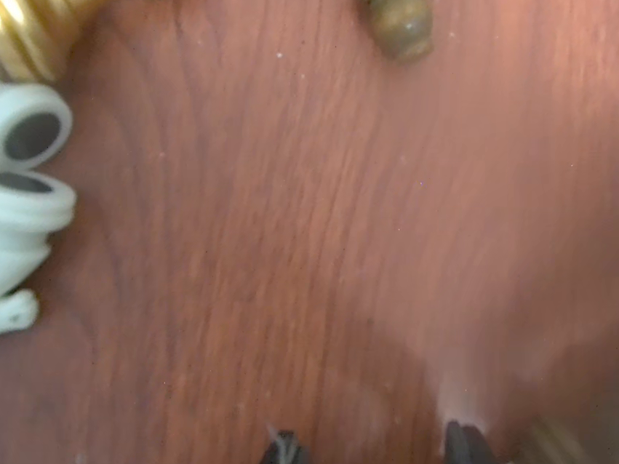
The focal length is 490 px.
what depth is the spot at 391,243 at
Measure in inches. 3.8 in.
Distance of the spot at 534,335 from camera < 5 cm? No.
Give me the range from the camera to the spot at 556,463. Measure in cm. 9.3 cm.
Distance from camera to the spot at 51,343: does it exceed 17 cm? No.
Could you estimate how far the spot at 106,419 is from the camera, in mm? 96 mm.
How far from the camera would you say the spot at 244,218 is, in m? 0.096 m.
